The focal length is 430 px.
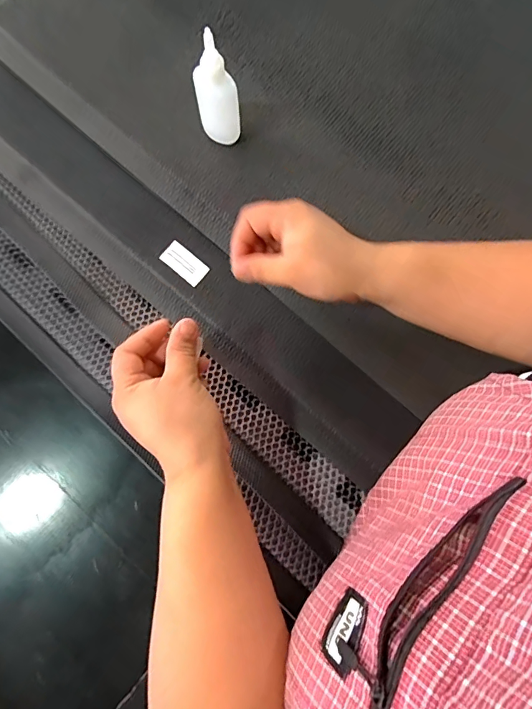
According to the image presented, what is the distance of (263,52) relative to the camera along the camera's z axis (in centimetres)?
49.1

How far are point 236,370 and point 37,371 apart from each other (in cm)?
21.3

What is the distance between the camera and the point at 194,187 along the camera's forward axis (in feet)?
1.542

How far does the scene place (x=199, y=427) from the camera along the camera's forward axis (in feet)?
1.043

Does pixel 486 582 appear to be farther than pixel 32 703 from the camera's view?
No

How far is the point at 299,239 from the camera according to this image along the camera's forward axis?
347 millimetres

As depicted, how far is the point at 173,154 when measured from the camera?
48.5cm

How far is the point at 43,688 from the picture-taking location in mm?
393

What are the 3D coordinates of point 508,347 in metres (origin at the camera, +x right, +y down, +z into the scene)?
(0.203, -0.005, 0.359)

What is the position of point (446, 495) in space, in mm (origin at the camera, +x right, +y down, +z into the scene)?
(108, 85, 257)

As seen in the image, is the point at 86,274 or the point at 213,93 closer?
the point at 213,93

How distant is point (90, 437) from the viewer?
1.481ft

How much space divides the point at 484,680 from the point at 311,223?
0.300m

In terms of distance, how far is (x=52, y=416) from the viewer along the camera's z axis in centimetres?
45.4

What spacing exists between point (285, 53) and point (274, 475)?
0.471 m

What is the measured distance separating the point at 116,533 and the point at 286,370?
0.779ft

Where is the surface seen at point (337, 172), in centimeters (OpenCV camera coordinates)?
(7.9, -20.1, 47.6)

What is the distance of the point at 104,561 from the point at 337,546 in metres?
0.227

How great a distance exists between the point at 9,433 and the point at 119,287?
0.190 m

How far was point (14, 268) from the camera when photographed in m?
0.476

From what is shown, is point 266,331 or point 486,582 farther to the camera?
point 266,331
